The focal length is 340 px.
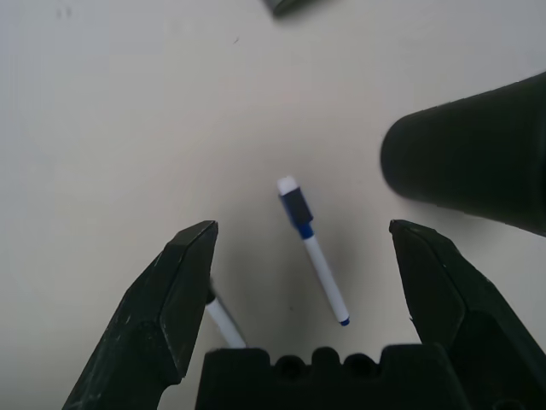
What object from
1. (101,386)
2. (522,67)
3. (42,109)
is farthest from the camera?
(522,67)

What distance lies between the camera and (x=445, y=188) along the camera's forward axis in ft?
0.580

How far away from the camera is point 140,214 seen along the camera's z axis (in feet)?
0.602

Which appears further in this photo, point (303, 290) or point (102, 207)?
point (303, 290)

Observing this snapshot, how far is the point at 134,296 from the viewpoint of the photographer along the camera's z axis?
0.080 metres

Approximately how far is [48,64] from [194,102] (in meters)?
0.072

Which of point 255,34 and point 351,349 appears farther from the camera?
point 351,349

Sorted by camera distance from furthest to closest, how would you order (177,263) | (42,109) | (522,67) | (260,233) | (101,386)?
(522,67) > (260,233) > (42,109) > (177,263) > (101,386)

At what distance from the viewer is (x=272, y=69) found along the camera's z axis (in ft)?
0.641

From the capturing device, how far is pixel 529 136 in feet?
0.402

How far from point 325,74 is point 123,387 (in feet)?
0.626

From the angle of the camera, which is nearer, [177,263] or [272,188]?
[177,263]

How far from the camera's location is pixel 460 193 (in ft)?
0.554

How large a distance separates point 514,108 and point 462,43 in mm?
128

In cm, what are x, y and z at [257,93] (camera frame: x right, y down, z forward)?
(-0.5, -6.3, 19.4)

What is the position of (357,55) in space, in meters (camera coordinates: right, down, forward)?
(0.056, -0.091, 0.209)

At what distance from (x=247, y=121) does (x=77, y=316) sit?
141mm

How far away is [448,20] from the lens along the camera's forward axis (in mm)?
225

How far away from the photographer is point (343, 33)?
0.205 m

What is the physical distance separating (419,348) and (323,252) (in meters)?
0.156

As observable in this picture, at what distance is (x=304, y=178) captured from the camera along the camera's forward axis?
208 mm

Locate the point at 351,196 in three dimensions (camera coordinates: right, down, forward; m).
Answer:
(0.054, -0.004, 0.218)

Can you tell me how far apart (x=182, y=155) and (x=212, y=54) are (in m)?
0.058
